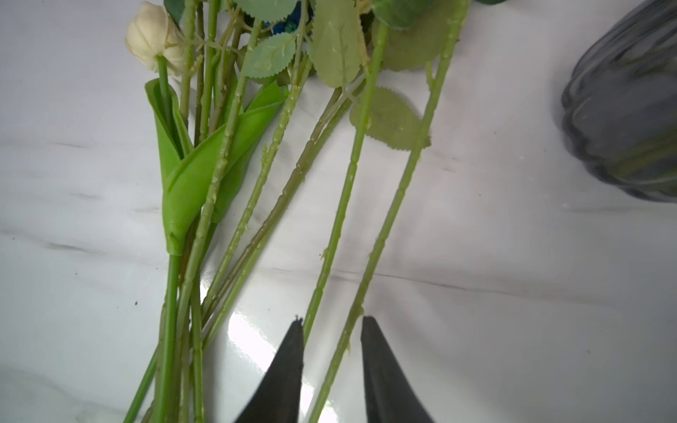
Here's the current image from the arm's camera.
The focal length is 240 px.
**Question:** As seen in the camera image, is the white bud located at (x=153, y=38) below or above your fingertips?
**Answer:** The white bud located at (x=153, y=38) appears above the fingertips in the camera image.

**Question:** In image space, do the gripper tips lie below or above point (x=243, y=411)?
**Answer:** In the picture, the gripper tips are above point (x=243, y=411).

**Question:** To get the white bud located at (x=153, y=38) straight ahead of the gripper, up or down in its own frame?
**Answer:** Move the gripper up.

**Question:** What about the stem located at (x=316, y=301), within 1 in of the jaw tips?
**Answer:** No

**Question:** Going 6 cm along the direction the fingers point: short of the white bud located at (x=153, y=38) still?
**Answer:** Yes

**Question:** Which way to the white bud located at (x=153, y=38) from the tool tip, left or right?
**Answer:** Left, that's it.

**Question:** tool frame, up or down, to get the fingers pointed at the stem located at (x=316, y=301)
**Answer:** It's down in the gripper's frame.

